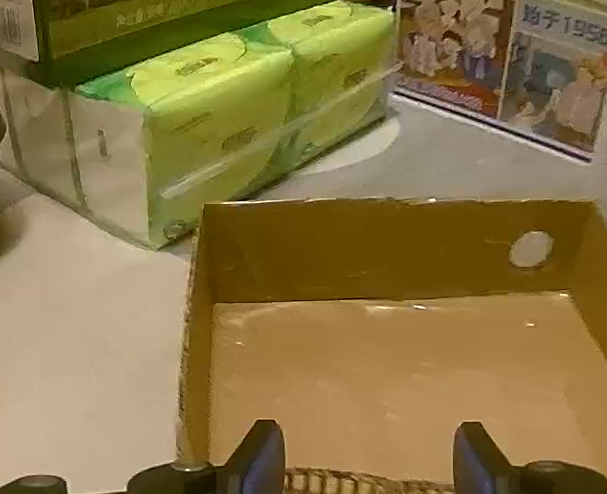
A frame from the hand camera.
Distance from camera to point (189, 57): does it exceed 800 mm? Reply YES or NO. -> NO.
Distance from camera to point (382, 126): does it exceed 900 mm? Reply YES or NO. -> NO.
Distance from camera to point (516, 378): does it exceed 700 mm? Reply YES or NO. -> NO.
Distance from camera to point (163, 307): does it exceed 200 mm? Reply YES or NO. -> YES.
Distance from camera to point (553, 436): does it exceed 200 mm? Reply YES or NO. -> YES.
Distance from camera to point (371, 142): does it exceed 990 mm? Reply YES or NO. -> NO.
